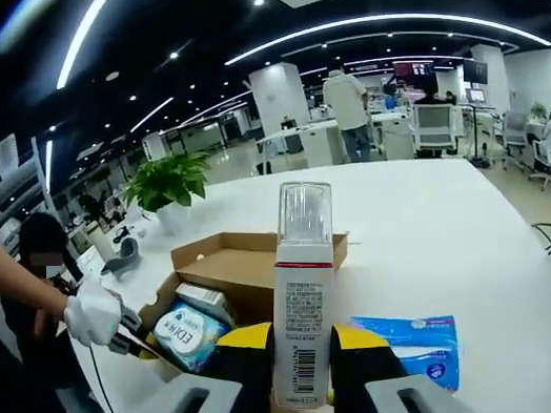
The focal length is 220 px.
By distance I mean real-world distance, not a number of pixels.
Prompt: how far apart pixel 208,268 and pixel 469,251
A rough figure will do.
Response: 20 inches.

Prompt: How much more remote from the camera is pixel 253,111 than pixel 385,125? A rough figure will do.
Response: 126 inches.

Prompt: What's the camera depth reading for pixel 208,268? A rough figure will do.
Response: 15 inches.

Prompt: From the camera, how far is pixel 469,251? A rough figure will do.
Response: 12 inches.

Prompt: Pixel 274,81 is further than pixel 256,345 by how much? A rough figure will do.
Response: 192 inches.

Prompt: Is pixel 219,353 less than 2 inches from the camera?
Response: No.

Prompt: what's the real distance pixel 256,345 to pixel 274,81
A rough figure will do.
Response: 230 inches.

